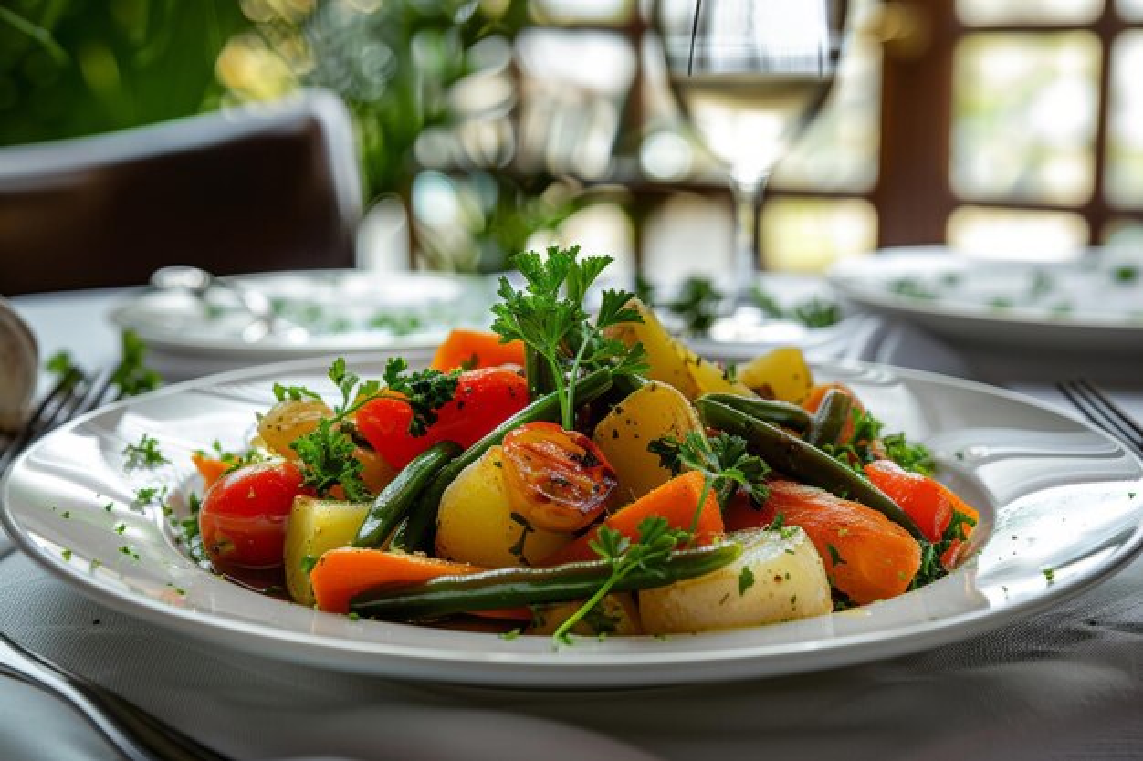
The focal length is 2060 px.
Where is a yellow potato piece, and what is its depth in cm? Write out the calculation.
Location: (744, 588)
Edge pixels: (641, 617), (822, 566)
Size in the image = sqrt((822 - 641)**2 + (617 - 566)**2) = 188 px
Actual size ~ 4.7 cm
Distance = focal length * actual size / size in the image = 2060 * 4.7 / 188 = 51.5 cm
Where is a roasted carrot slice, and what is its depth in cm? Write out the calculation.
Location: (840, 539)
Edge pixels: (736, 502), (913, 575)
Size in the image = sqrt((913 - 736)**2 + (575 - 502)**2) = 191 px
Actual size ~ 5.2 cm
Distance = focal length * actual size / size in the image = 2060 * 5.2 / 191 = 56.1 cm
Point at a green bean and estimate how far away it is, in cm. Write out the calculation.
Location: (532, 586)
Edge pixels: (349, 608), (740, 553)
Size in the image = sqrt((740 - 349)**2 + (608 - 553)**2) = 395 px
Actual size ~ 10.1 cm
Distance = focal length * actual size / size in the image = 2060 * 10.1 / 395 = 52.7 cm
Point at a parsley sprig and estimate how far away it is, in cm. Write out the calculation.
Location: (566, 320)
Edge pixels: (521, 254), (618, 375)
Size in the image = sqrt((618 - 521)**2 + (375 - 254)**2) = 155 px
Actual size ~ 4.6 cm
Distance = focal length * actual size / size in the image = 2060 * 4.6 / 155 = 61.1 cm
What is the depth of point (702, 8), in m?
0.87
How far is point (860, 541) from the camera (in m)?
0.56
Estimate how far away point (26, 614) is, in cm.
57.1
